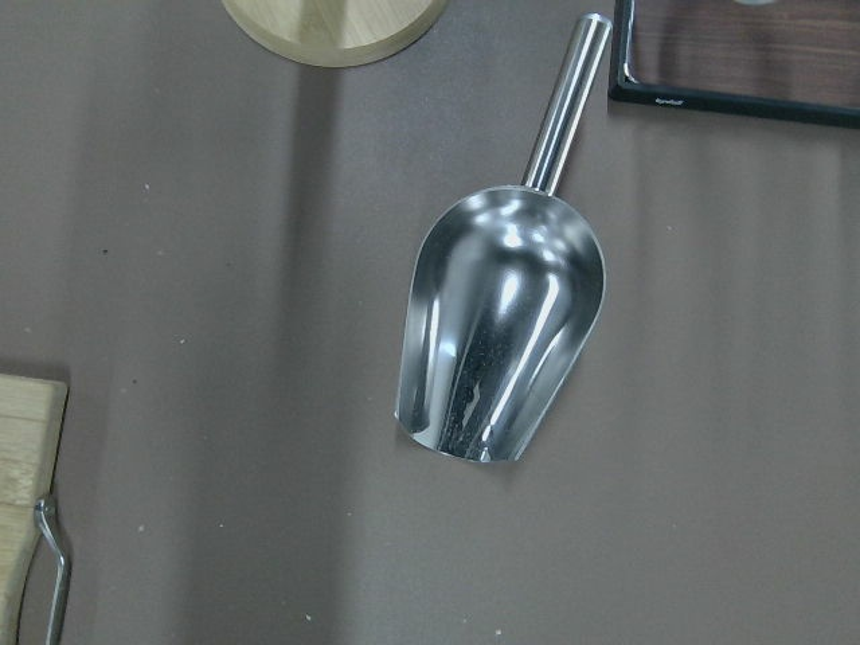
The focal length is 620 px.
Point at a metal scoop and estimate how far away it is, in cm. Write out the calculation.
Pixel: (504, 337)
Edge pixels: (457, 203), (605, 277)
Size in the image = sqrt((605 - 457)**2 + (277 - 203)**2) = 165 px
Physical size ~ 8.3 cm
Distance = focal length * physical size / size in the image = 620 * 8.3 / 165 = 31.2 cm
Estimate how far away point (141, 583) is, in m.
0.335
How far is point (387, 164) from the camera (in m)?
0.361
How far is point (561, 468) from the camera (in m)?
0.348
